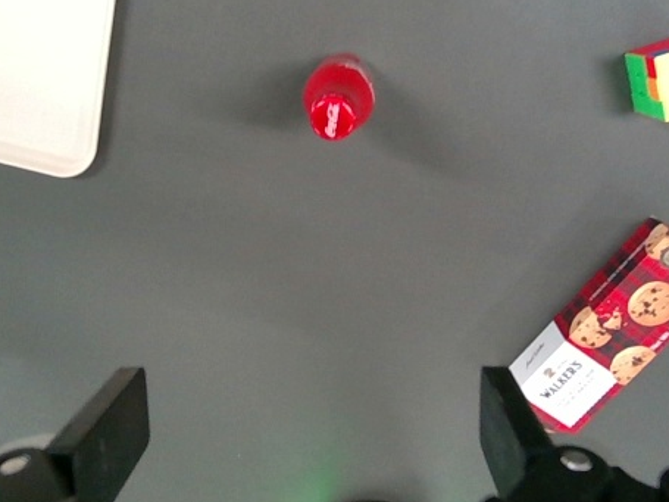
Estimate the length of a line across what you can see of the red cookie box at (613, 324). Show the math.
Actual size ≈ 9.7 cm
Edge pixels: (580, 290), (651, 362)
Size in pixels = √((651 − 580)² + (362 − 290)²) = 101 px
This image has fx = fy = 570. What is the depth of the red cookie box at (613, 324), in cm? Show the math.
Distance = focal length × actual size ÷ size in pixels = 570 × 9.7 ÷ 101 = 54.7 cm
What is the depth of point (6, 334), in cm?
60.2
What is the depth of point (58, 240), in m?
0.570
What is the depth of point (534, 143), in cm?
53.9
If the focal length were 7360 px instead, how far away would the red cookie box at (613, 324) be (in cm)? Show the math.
Distance = focal length × actual size ÷ size in pixels = 7360 × 9.7 ÷ 101 = 706.9 cm
